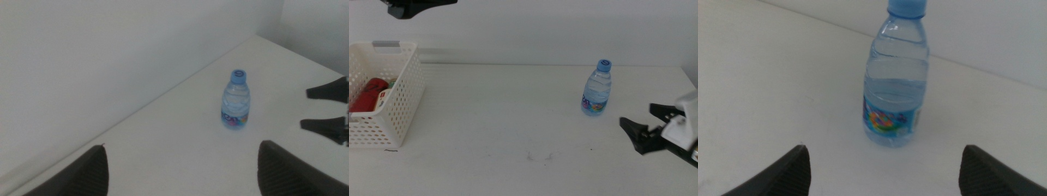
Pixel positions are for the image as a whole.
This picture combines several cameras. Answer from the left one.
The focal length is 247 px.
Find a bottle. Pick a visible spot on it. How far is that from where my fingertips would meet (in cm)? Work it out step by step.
Where the fingertips would meet: pixel (182, 162), depth ≈ 11.9 cm
Bottle: pixel (235, 106), depth ≈ 54.9 cm
Forward = object depth − fingertip depth = 54.9 − 11.9 = 43.0 cm
Right of the fingertips ≈ 13.1 cm
Down from the fingertips ≈ -1.3 cm
Distance = √(forward² + right² + down²) = √(43.0² + 13.1² + (-1.3)²) = 45.0 cm
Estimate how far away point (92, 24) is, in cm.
48.6
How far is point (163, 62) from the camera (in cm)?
68.1
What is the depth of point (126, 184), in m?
0.579
